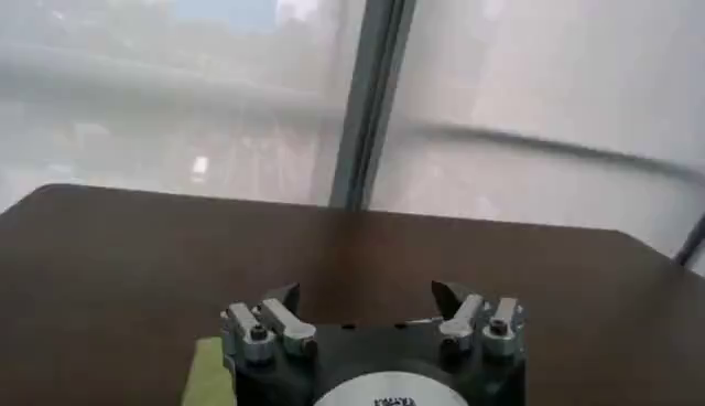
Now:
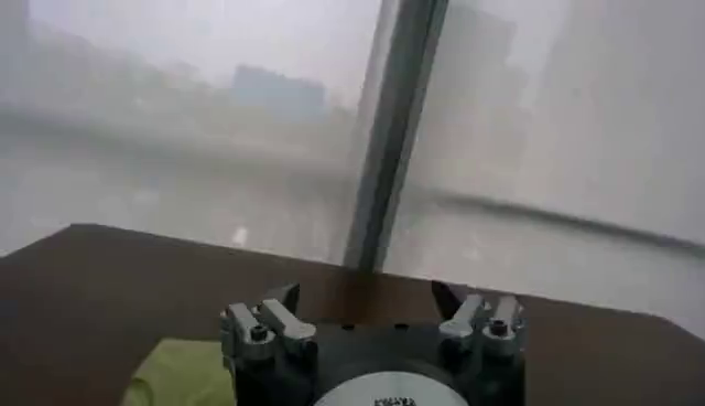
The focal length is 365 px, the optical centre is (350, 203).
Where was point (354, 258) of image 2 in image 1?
[340, 194]
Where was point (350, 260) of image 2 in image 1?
[337, 197]
